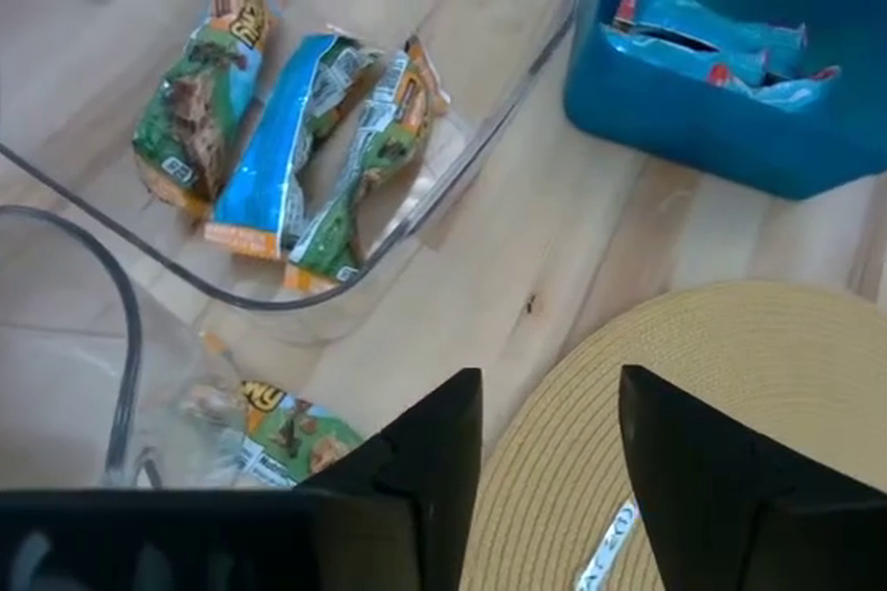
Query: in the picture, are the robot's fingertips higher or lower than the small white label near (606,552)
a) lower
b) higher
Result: b) higher
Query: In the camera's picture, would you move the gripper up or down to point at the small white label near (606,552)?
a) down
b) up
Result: a) down
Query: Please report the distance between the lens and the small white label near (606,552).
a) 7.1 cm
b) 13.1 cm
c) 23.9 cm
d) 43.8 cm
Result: c) 23.9 cm
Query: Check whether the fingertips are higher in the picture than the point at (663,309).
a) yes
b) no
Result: b) no
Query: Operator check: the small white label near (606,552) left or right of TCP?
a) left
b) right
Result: b) right
